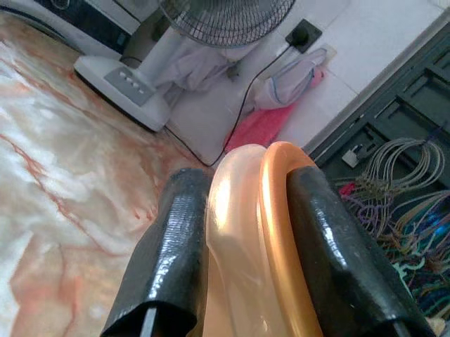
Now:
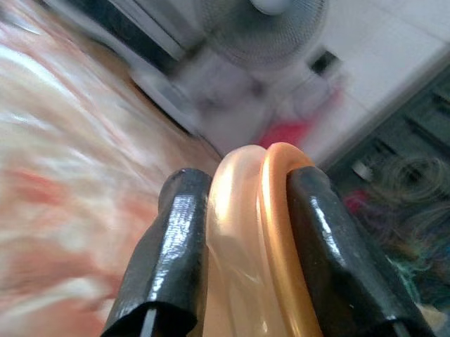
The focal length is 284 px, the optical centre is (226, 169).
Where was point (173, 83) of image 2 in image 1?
[127, 68]
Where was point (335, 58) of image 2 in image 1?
[315, 29]
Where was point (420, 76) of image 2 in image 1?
[411, 49]
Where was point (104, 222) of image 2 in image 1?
out of view
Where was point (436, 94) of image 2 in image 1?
[429, 70]
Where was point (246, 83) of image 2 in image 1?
[216, 63]
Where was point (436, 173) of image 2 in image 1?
[429, 158]
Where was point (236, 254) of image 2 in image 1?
moved
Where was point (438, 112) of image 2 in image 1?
[431, 90]
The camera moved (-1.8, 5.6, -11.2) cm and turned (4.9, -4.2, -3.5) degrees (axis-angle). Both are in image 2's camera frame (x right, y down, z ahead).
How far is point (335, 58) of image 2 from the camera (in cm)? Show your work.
Same point in image 1: (315, 29)
Lens distortion: small
Without the rotation = (315, 29) rotated by (-4.9, 4.2, 3.5) degrees = (342, 61)
Shift in x = 342 - 335 = 7 px, too small to triangulate
Depth ≈ 95.4 cm
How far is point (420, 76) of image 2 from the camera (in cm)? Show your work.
Same point in image 1: (411, 49)
Lens distortion: small
Without the rotation = (411, 49) rotated by (-4.9, 4.2, 3.5) degrees = (442, 83)
Shift in x = 442 - 420 = 22 px
Pixels from centre = 442 - 226 = 216 px
Depth = (focal length × move right - pixels from centre × move ahead) / shift = (284 × (-1.8) - 216 × (-11.2)) / 22 = (-511.2 - (-2419.2)) / 22 = 1908 / 22 = 86.7 cm
